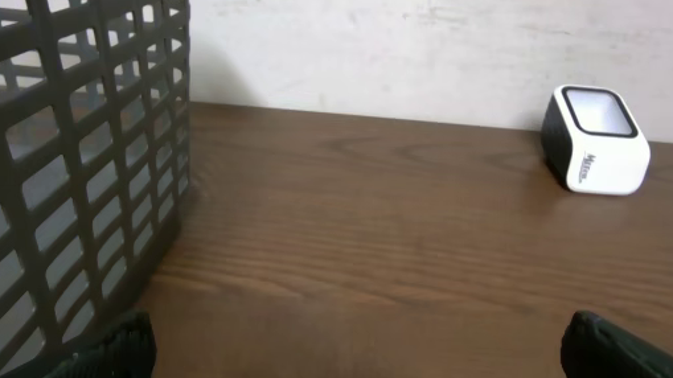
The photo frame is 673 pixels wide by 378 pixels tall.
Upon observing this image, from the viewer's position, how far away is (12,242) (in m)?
0.164

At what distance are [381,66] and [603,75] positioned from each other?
1.000ft

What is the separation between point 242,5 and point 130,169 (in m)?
0.387

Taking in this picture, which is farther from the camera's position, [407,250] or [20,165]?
[407,250]

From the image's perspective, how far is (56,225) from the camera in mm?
190

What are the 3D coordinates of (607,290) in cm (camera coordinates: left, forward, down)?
(-22.6, 34.6, 8.4)

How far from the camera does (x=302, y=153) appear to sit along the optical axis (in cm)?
52.0

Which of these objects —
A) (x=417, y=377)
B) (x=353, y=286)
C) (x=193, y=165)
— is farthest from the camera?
(x=193, y=165)

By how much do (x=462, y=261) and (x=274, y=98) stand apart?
1.231 feet

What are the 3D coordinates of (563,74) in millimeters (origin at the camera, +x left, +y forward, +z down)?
(-312, 569, -157)

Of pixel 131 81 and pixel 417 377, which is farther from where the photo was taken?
pixel 417 377

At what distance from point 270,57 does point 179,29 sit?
0.313 m

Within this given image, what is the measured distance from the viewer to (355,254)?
372mm

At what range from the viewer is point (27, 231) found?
171 mm

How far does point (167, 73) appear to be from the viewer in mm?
277

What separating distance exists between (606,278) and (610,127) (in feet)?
0.645

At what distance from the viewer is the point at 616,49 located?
546 mm

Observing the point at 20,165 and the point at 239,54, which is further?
the point at 239,54

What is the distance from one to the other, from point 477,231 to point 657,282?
156 millimetres

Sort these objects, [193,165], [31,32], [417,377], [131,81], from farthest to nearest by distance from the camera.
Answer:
1. [193,165]
2. [417,377]
3. [131,81]
4. [31,32]

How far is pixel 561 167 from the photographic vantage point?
482 millimetres

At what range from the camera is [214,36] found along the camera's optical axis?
1.915 feet

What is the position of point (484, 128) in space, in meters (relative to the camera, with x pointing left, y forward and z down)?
(-0.214, 0.610, -0.087)
